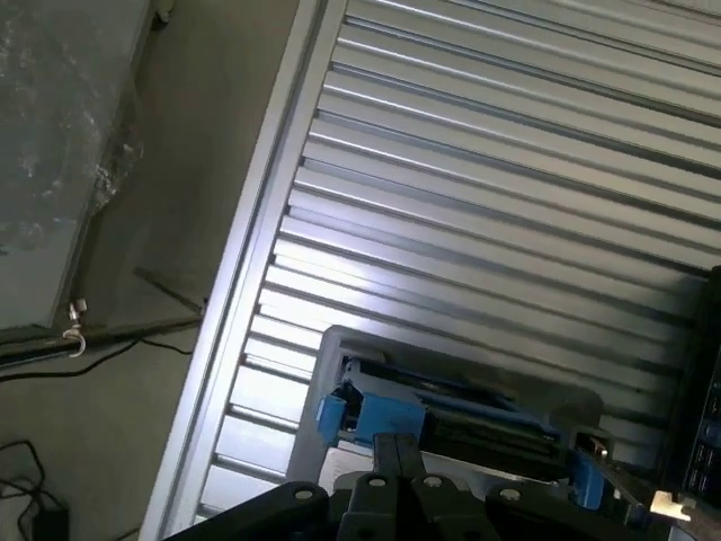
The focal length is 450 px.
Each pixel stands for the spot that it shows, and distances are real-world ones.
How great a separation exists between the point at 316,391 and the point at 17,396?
1.30m

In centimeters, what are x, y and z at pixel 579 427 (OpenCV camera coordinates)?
(14.4, 10.0, 28.8)

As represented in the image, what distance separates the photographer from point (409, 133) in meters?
0.35

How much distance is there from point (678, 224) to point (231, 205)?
1085 mm

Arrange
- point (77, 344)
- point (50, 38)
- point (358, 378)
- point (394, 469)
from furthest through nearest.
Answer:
point (50, 38) > point (77, 344) > point (358, 378) > point (394, 469)

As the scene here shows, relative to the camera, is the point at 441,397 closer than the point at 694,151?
Yes

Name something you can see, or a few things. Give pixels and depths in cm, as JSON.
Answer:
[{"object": "blue caddy", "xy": [339, 416], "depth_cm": 17.3}, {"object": "desk", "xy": [507, 169], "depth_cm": 34.1}]

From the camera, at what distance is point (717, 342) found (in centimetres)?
31.4

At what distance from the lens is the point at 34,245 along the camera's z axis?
3.505ft

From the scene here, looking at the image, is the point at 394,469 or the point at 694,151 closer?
the point at 394,469

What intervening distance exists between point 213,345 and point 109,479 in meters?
1.13

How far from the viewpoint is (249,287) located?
0.34m

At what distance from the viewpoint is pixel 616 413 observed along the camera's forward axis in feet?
1.09

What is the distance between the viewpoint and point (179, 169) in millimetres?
1242

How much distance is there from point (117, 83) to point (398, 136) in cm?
106.6

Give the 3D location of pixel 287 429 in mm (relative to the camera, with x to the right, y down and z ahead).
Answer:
(-55, 117, 336)

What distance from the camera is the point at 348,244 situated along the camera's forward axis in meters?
0.34

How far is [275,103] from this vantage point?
349 mm
